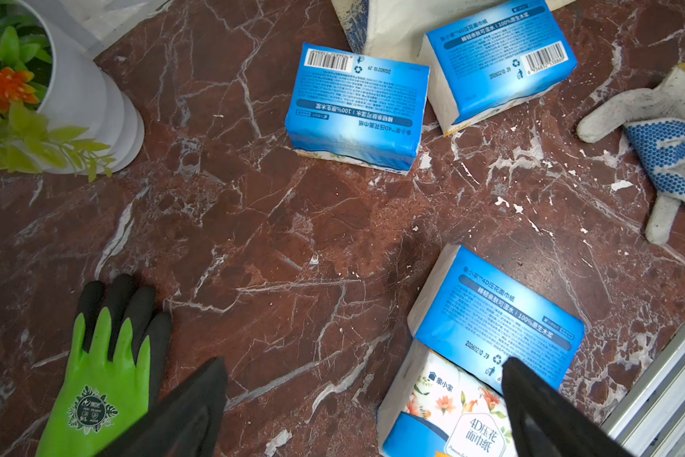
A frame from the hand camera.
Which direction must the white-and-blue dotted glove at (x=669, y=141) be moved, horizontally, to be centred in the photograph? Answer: Left
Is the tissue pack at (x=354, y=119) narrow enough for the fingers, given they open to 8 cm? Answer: No
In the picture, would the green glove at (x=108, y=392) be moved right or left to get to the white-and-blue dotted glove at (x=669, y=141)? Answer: Right
